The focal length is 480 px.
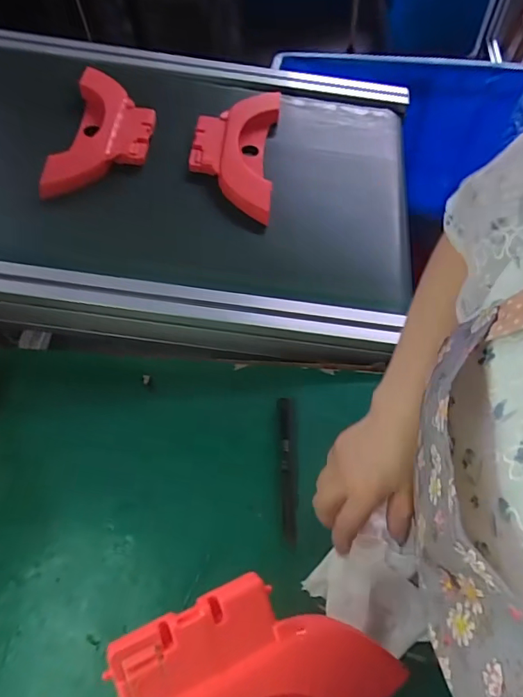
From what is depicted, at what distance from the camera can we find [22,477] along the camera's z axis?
0.484 m

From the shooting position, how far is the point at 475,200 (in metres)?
0.329

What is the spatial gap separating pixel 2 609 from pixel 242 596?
0.274 metres

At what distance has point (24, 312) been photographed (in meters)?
0.552

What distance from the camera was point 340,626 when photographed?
1.062ft

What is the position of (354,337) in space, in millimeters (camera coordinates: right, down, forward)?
(105, -12, 533)

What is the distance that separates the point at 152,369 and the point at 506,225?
39.5cm

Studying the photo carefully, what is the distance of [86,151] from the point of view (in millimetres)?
624

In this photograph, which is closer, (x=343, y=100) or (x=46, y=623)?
(x=46, y=623)

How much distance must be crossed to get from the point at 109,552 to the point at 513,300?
0.412 m

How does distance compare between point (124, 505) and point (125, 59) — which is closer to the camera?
point (124, 505)

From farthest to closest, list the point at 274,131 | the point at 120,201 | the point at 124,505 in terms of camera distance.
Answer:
the point at 274,131, the point at 120,201, the point at 124,505

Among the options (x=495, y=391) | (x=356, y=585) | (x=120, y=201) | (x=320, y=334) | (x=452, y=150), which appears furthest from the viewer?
(x=452, y=150)

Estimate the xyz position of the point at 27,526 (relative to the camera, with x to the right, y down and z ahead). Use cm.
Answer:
(-22.9, 17.5, 46.7)

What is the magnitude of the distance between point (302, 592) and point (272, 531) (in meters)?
0.060

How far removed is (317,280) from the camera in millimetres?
585

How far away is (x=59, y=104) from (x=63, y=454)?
572 mm

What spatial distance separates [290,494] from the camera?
1.556 feet

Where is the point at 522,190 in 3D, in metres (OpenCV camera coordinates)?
(0.152, -0.092, 0.276)

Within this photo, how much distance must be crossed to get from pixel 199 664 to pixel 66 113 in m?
0.781

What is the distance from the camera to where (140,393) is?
20.78 inches

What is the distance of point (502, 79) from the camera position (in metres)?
0.926
